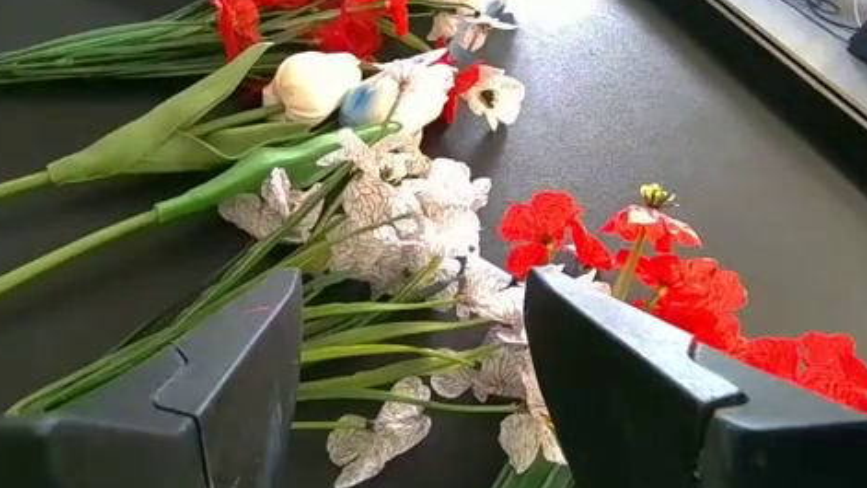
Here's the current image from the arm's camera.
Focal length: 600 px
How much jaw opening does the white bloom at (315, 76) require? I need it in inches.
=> 1.2
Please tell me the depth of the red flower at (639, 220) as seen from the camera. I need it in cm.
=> 20.4
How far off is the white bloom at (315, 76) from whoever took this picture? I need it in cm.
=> 25.5
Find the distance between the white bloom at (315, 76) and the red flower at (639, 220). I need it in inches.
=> 5.5
